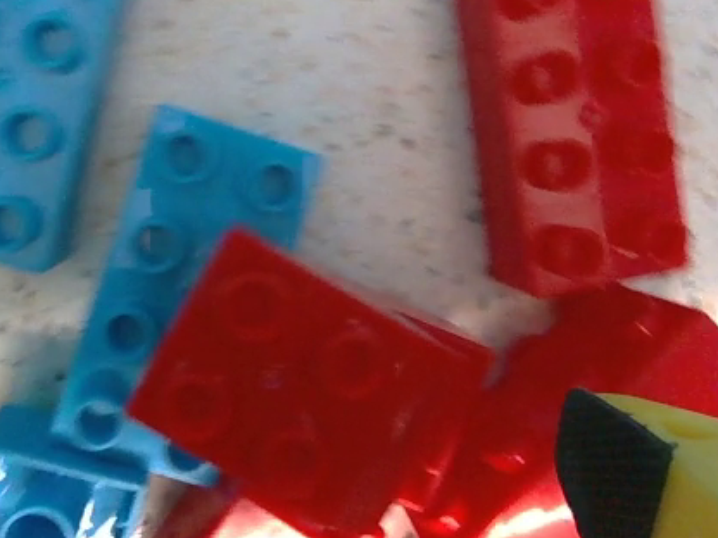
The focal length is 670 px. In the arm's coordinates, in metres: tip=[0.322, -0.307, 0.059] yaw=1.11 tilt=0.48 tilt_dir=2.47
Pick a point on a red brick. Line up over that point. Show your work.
Red brick: pixel (302, 380)
Going straight down, the gripper lands at: (266, 415)
Error right in the image ~ 0.005 m
Error up in the image ~ 0.006 m
Image right, in the arm's axes = (cos(yaw), sin(yaw)) = (cos(1.11), sin(1.11)) = (0.445, 0.896)
Image up, in the arm's axes = (-sin(yaw), cos(yaw)) = (-0.896, 0.445)
Move = error right * image right + error up * image up = 0.005 * (0.445, 0.896) + 0.006 * (-0.896, 0.445) = (-0.003, 0.007) m
New position = tip + move = (0.322, -0.307) + (-0.003, 0.007) = (0.319, -0.300) m
Length of the move = sqrt((-0.003)**2 + 0.007**2) = 0.008 m
Lined up already (within 0.02 m)? 0.008 < 0.02, so yes
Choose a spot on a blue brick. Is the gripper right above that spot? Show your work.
Blue brick: pixel (175, 233)
Going straight down, the gripper lands at: (266, 415)
Error right in the image ~ -0.014 m
Error up in the image ~ 0.026 m
Image right, in the arm's axes = (cos(yaw), sin(yaw)) = (cos(1.11), sin(1.11)) = (0.445, 0.896)
Image up, in the arm's axes = (-sin(yaw), cos(yaw)) = (-0.896, 0.445)
Move = error right * image right + error up * image up = -0.014 * (0.445, 0.896) + 0.026 * (-0.896, 0.445) = (-0.030, -0.001) m
New position = tip + move = (0.322, -0.307) + (-0.030, -0.001) = (0.292, -0.308) m
Length of the move = sqrt((-0.030)**2 + (-0.001)**2) = 0.030 m
Lined up (within 0.02 m)? 0.030 >= 0.02, so no
